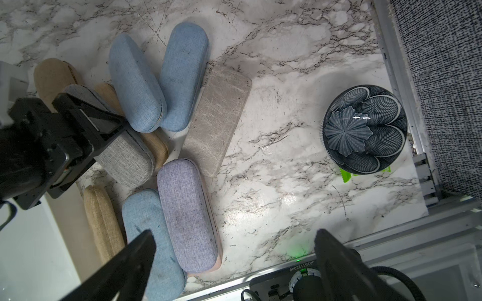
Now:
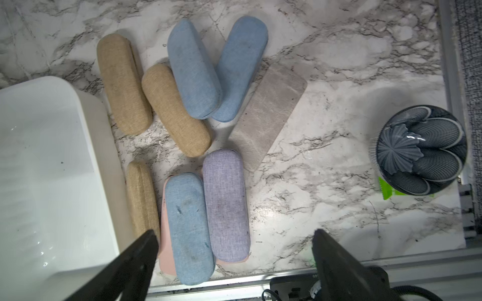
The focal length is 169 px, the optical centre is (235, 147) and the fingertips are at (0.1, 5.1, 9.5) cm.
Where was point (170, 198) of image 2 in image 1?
[127, 218]
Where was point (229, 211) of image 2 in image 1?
[188, 222]
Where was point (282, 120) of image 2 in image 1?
[232, 121]
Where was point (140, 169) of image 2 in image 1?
[96, 194]
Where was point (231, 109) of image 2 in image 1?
[181, 118]
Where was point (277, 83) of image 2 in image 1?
[222, 85]
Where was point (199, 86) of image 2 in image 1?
[139, 99]
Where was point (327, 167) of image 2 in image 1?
[287, 159]
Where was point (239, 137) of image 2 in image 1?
[192, 144]
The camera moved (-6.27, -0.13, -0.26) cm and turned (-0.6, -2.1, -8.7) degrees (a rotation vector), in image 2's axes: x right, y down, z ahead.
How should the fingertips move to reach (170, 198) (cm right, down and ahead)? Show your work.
In image 1: (127, 218)
Lens distortion: small
With the camera's turn undone = (127, 218) rotated by (0.6, 2.1, 8.7) degrees = (127, 198)
Parallax in x = 127 - 170 = -43 px
Pixels from centre = 127 - 235 = -108 px
Depth = (focal length * move right - pixels from centre * move ahead) / parallax = (169 * (-6.27) - (-108) * (-0.26)) / (-43) = (-1059.63 - 28.08) / (-43) = -1087.71 / (-43) = 25.3 cm
Right of the camera ~ -9.8 cm
Down from the camera ~ 7.1 cm
Offset = (right, down, depth) - fingertips = (-9.8, 7.1, 25.3) - (0.1, 5.1, 9.5) = (-9.9, 2.0, 15.8) cm
Between the fingers? no
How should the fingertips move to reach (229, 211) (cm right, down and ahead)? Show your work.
In image 1: (188, 222)
Lens distortion: small
With the camera's turn undone = (188, 222) rotated by (0.6, 2.1, 8.7) degrees = (184, 212)
Parallax in x = 184 - 229 = -45 px
Pixels from centre = 184 - 235 = -51 px
Depth = (focal length * move right - pixels from centre * move ahead) / parallax = (169 * (-6.27) - (-51) * (-0.26)) / (-45) = (-1059.63 - 13.26) / (-45) = -1072.89 / (-45) = 23.8 cm
Right of the camera ~ -0.9 cm
Down from the camera ~ 8.5 cm
Offset = (right, down, depth) - fingertips = (-0.9, 8.5, 23.8) - (0.1, 5.1, 9.5) = (-1.0, 3.4, 14.3) cm
Between the fingers? no
